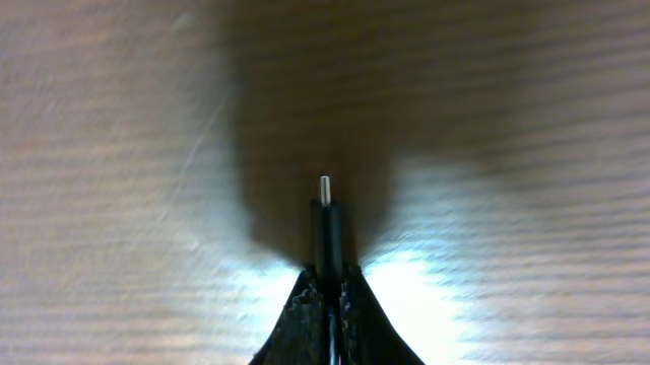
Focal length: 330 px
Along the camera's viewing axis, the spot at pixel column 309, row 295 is 82 mm out.
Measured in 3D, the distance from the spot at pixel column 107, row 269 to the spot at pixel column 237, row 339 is 49 mm.
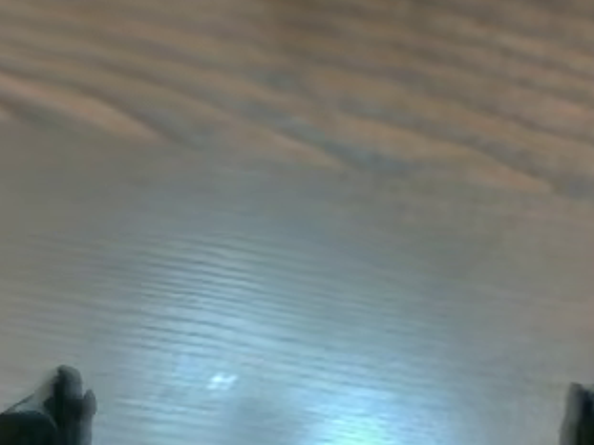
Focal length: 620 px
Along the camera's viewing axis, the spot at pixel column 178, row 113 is 249 mm out.
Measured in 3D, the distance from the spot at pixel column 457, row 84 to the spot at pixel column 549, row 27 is 42 mm.
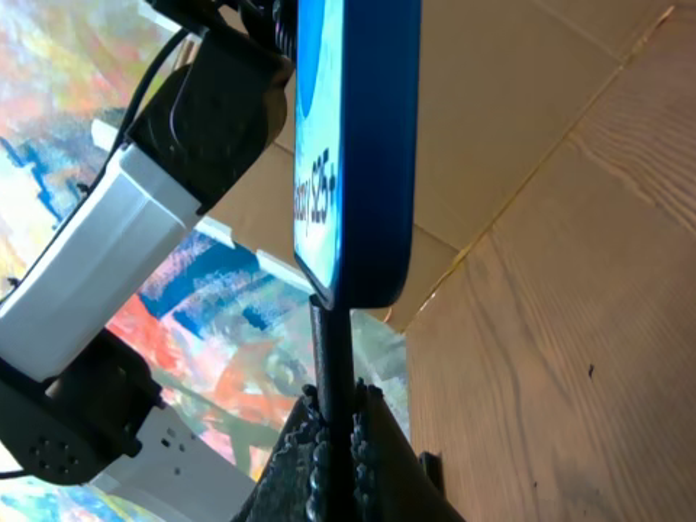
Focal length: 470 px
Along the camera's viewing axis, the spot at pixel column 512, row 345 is 600 mm out.
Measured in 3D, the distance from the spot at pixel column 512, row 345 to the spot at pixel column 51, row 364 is 503 mm.
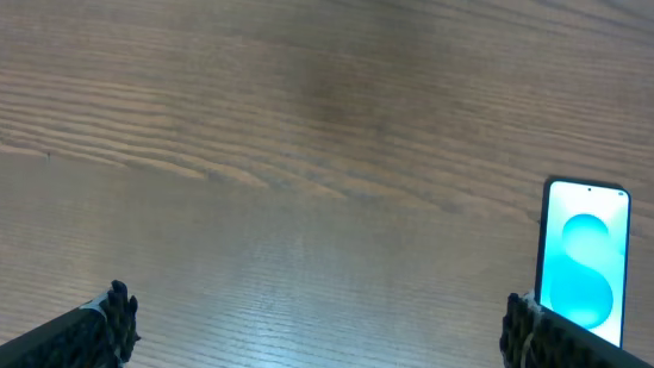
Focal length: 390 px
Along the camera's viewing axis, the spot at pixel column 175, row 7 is 384 mm out.
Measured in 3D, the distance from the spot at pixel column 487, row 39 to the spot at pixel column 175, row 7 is 313 mm.
